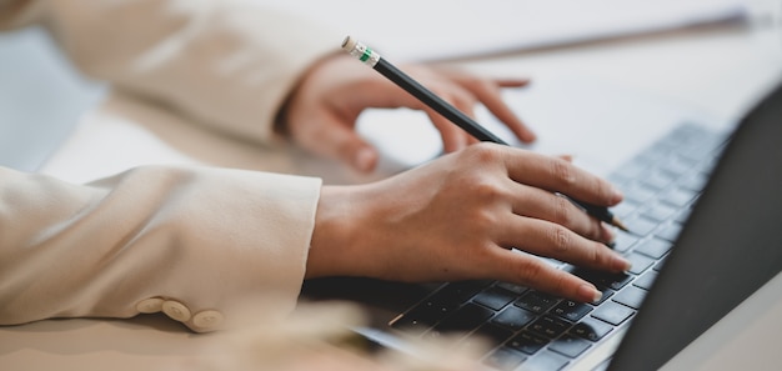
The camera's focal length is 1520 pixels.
Query: Compute the depth of the pencil at 450,111 in camera coordinates.
1) 43.6 centimetres
2) 23.6 centimetres
3) 80.5 centimetres
4) 12.8 centimetres
Result: 3
Query: Estimate how far from the lens point 56,251 is.
1) 73.9 centimetres
2) 42.5 centimetres
3) 14.1 centimetres
4) 24.5 centimetres
Result: 1
Query: Distance of point 290,252 from the lens?
1) 74.9 centimetres
2) 36.0 centimetres
3) 156.1 centimetres
4) 17.3 centimetres
Result: 1
Query: From the viewpoint of this shot, is point 435,304 under 30 centimetres away?
1) No
2) Yes
Result: 1
Query: Give me the depth of point 320,261.
1) 24.4 centimetres
2) 76.3 centimetres
3) 43.2 centimetres
4) 13.8 centimetres
Result: 2
Query: Between point 56,251 and the pencil at 450,111, what's the distance?
1) 21.6 centimetres
2) 43.4 centimetres
3) 5.4 centimetres
4) 10.8 centimetres
Result: 1
Query: How far would I have to move to get from point 320,261 to point 435,304 in a straight line?
1) 6.2 centimetres
2) 9.0 centimetres
Result: 1
